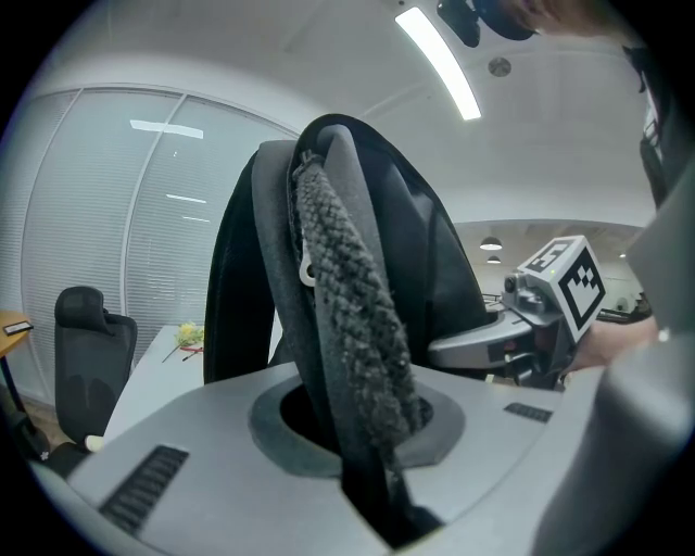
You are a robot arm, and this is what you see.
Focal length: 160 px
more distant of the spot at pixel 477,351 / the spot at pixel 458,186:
the spot at pixel 458,186
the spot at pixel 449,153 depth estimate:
1939 mm
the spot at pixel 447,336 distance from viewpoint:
149 mm
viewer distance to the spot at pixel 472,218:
1964 mm
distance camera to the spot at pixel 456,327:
152 mm
